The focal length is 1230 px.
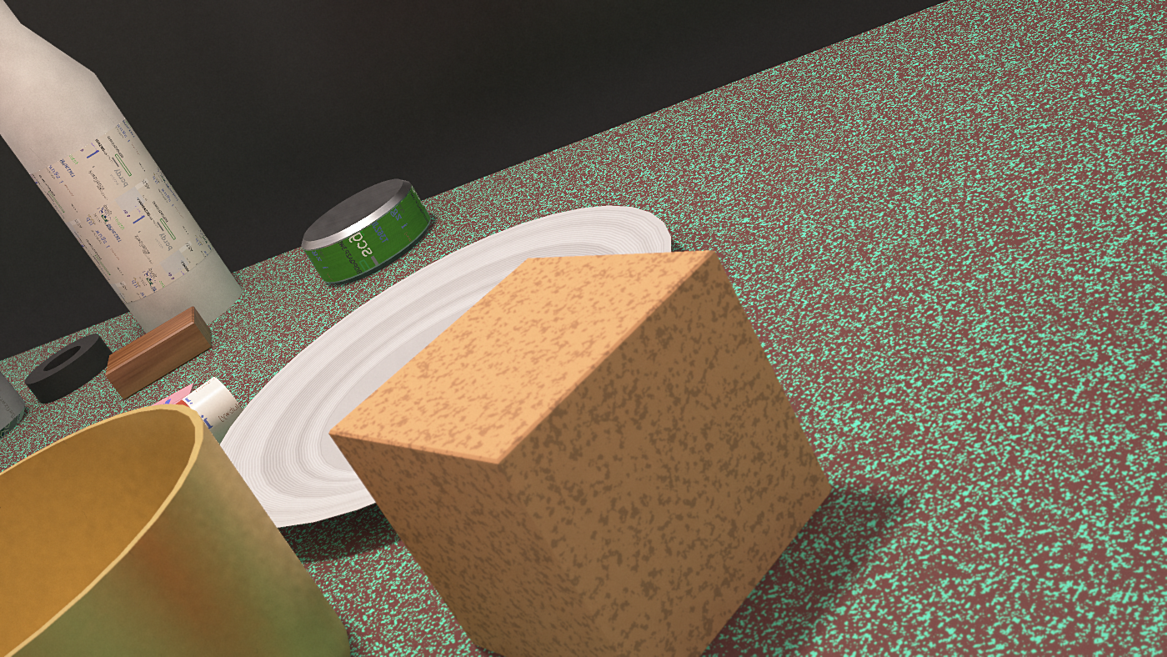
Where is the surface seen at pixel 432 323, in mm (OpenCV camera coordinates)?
(-82, -3, 662)

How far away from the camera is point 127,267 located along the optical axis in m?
0.871

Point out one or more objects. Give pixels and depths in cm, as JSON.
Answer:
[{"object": "can", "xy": [366, 232], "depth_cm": 79.4}, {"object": "box", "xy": [591, 458], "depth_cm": 31.8}]

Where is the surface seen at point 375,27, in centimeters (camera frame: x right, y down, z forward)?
(-16.1, -23.3, 94.8)

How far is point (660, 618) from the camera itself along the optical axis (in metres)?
0.335

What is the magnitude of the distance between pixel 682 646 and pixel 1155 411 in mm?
147

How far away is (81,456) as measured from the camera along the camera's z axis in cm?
47.0

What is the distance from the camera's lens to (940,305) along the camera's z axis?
44.3cm

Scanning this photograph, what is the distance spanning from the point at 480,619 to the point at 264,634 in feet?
0.222

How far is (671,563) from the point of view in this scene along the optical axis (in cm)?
33.7

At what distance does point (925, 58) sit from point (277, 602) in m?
0.454

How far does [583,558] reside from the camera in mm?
317

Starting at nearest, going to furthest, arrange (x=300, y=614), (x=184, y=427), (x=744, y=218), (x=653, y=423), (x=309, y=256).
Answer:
(x=653, y=423) < (x=300, y=614) < (x=184, y=427) < (x=744, y=218) < (x=309, y=256)

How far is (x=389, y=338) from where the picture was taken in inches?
26.17

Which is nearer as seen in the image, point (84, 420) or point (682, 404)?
point (682, 404)

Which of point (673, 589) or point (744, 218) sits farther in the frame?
point (744, 218)

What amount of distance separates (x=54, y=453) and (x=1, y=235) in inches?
31.76

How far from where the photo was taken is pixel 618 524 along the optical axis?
32.4cm
